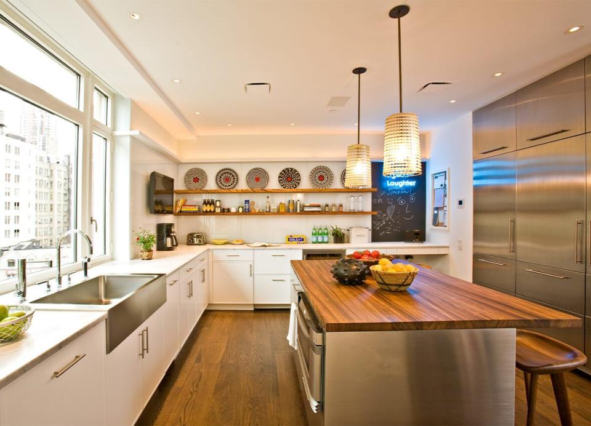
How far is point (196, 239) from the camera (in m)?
4.609
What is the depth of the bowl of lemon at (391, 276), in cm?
182.6
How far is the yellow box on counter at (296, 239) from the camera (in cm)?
475.0
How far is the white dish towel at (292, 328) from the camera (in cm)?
212.9
